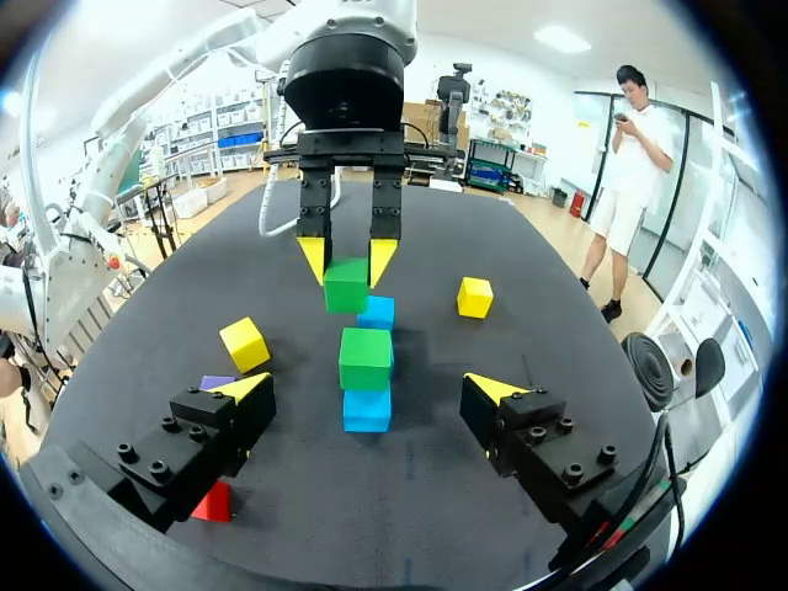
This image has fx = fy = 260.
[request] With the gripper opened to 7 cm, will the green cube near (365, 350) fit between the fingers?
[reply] Yes
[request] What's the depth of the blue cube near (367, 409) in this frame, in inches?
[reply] ~5.9 in
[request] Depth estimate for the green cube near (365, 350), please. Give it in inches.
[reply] ~6.0 in
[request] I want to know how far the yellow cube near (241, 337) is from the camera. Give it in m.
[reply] ~0.185 m
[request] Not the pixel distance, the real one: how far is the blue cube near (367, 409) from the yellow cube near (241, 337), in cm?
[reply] ~11.3 cm
